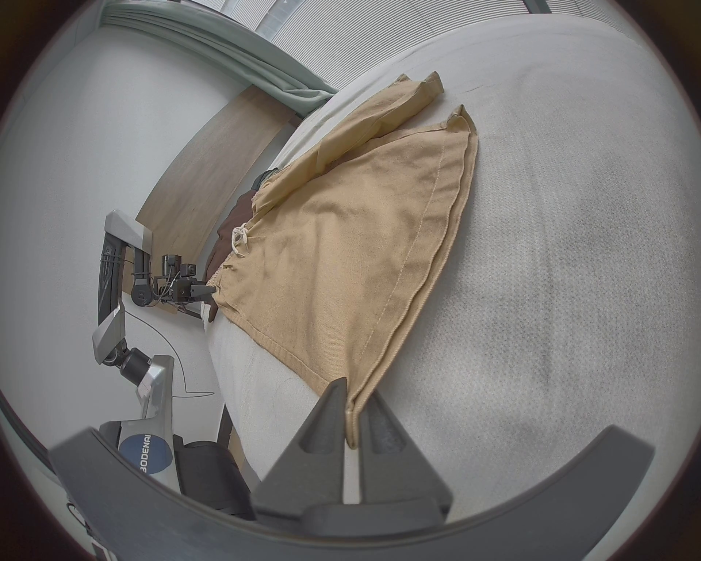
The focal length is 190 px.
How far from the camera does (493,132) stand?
3.81 inches

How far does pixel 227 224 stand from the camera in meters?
0.529

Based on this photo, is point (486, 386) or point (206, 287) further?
point (206, 287)

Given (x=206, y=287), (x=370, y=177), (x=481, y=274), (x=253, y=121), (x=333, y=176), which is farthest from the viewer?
(x=253, y=121)

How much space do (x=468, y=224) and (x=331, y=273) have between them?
0.101 meters

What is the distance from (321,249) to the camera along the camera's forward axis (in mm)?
167

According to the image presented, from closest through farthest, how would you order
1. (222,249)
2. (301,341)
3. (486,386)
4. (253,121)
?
(486,386) → (301,341) → (222,249) → (253,121)

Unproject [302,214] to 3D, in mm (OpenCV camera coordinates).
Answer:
(-63, -89, 242)

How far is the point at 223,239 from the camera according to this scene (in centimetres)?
51.2

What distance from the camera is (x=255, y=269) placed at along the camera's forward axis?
10.76 inches

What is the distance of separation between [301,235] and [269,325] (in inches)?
4.15

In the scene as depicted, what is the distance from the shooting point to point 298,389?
141mm

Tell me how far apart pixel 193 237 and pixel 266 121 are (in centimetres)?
85.7

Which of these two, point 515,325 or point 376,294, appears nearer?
point 515,325

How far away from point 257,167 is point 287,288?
1.118 meters

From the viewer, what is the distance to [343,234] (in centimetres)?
15.8

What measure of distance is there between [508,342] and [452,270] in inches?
1.79

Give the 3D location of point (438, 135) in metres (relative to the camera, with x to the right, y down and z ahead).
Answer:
(0.075, -0.122, 0.125)

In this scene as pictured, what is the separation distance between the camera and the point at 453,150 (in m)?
0.110

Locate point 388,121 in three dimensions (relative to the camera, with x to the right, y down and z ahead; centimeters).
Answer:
(4.5, -18.2, 17.4)

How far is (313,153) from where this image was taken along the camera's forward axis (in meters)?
0.226

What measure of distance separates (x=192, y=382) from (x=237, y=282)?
1084 millimetres

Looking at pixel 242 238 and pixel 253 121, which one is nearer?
pixel 242 238
